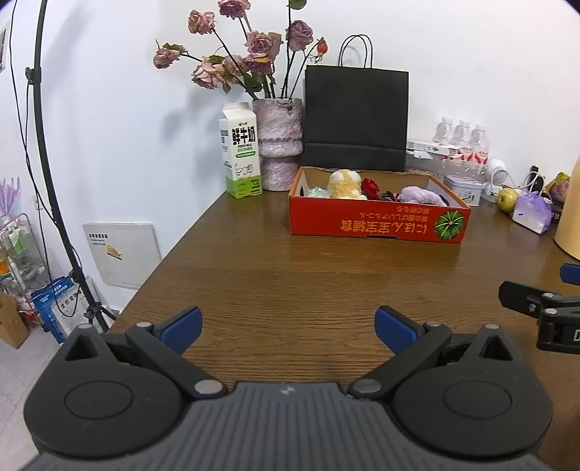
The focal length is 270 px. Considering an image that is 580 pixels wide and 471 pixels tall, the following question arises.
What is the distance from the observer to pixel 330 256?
40.3 centimetres

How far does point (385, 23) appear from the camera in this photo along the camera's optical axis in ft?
1.722

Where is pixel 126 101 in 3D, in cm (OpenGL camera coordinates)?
(-54.4, 47.2, -70.0)

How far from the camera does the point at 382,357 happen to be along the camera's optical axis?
237 mm

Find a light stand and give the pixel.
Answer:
[47,163]

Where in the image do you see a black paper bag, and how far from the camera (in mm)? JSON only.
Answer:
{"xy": [357, 120], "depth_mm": 580}

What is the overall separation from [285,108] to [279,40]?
0.168 m

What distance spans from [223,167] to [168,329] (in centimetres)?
74.7

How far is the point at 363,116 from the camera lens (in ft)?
1.880

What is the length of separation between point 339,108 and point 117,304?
131.1 cm

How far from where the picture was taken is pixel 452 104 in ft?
1.986

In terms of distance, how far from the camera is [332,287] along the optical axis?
340mm

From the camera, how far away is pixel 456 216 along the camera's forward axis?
1.319ft

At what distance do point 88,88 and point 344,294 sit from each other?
42.74 inches

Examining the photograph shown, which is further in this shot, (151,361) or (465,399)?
(151,361)

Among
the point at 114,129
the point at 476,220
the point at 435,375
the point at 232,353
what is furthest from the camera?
the point at 114,129

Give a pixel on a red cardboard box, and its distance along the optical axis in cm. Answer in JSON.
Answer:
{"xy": [377, 223], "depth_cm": 43.2}

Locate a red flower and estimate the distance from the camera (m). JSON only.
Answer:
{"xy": [371, 187], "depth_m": 0.481}

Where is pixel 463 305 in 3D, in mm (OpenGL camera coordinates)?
(225, -83, -288)

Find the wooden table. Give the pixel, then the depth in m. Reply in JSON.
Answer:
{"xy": [290, 283], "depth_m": 0.350}

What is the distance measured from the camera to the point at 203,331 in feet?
0.900

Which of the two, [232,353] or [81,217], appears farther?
[81,217]

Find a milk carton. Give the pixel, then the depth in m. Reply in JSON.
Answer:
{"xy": [240, 152], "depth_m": 0.600}
